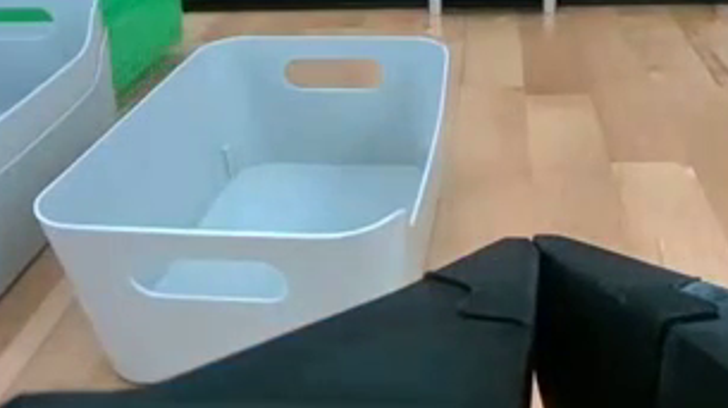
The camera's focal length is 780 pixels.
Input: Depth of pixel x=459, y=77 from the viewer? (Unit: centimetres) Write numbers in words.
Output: Fifty-eight centimetres
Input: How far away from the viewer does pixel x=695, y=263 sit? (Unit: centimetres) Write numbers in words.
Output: Thirty-seven centimetres
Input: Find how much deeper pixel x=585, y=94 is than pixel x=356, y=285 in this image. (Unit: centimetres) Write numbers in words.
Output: Twenty-five centimetres
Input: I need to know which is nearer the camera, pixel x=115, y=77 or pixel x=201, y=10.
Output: Pixel x=115, y=77
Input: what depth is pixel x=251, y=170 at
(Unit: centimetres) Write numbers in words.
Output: Forty-eight centimetres
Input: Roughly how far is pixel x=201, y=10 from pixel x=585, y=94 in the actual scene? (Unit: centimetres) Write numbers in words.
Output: Forty centimetres
